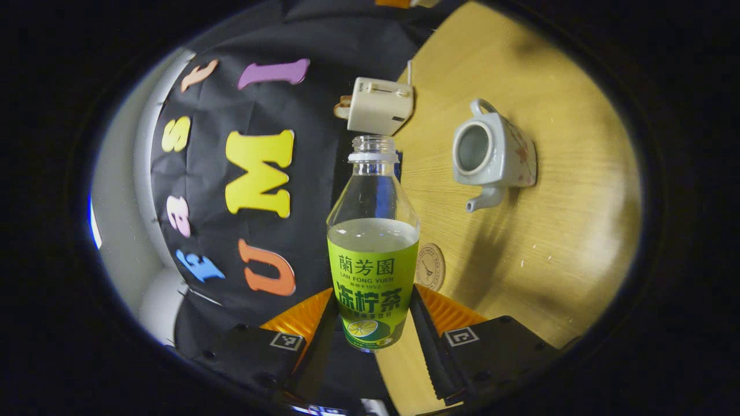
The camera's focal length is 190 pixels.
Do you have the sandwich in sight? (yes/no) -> No
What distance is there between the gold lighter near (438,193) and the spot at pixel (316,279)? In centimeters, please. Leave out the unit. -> Gold lighter not visible
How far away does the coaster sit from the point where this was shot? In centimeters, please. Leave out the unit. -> 27.5
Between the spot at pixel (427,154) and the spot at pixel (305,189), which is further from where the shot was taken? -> spot at pixel (305,189)
